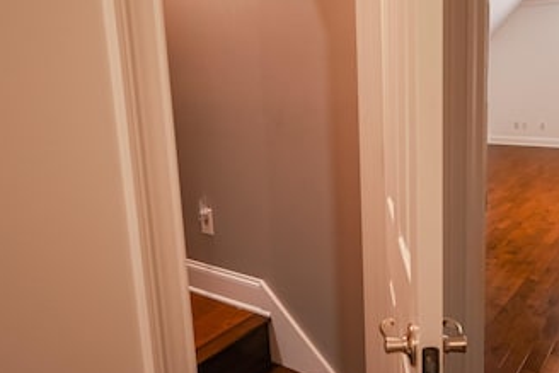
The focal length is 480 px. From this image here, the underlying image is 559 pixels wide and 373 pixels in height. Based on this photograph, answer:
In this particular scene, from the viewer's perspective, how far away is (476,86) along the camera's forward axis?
1.26 m

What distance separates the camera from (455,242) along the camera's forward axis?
135cm

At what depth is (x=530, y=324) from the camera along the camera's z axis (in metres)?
2.38

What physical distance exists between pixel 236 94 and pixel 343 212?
2.10 feet

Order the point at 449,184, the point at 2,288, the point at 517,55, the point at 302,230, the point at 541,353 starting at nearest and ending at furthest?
the point at 2,288, the point at 449,184, the point at 302,230, the point at 541,353, the point at 517,55

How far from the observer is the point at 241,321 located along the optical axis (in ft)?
6.30

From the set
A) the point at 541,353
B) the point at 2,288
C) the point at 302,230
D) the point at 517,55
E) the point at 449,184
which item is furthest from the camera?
the point at 517,55

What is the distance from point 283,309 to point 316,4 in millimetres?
1132

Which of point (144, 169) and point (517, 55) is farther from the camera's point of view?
point (517, 55)

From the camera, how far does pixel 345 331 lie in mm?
1704

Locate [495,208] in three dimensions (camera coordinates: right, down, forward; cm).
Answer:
(199, 20, 421)

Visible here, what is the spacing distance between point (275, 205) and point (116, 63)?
3.95 feet

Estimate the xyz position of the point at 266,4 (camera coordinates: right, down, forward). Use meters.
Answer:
(-0.04, -0.63, 1.65)

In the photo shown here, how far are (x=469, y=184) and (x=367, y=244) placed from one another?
14.5 inches

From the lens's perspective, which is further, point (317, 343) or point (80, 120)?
point (317, 343)

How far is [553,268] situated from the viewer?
298 centimetres

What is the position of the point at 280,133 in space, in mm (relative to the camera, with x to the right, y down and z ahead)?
(14, -194, 1746)

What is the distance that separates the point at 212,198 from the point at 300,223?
19.5 inches

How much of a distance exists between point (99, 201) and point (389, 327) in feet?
2.25

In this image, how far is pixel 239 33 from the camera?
1784mm

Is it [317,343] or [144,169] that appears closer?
[144,169]

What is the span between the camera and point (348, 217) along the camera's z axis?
1.59 m

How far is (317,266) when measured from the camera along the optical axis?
1.74 m
